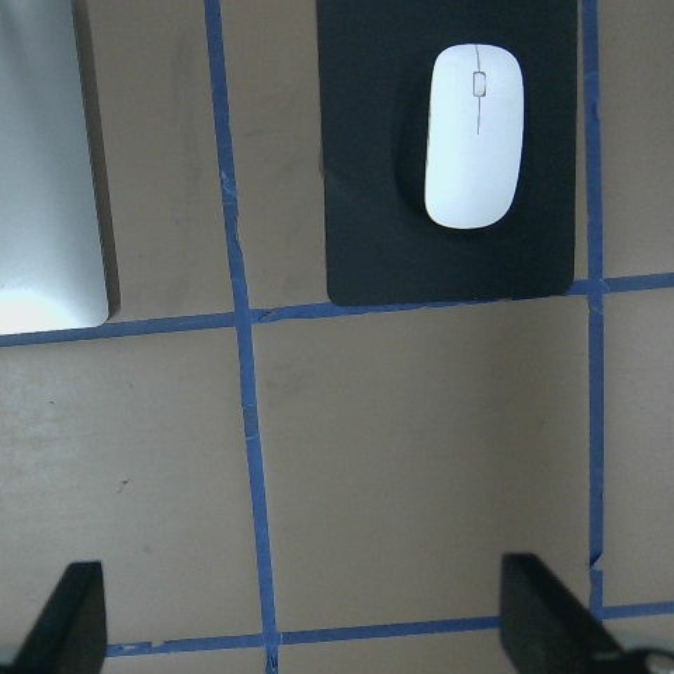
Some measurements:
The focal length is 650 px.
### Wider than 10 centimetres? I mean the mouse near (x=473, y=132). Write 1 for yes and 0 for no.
0

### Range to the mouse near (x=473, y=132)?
40.1 centimetres

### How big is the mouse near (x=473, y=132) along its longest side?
11.3 centimetres

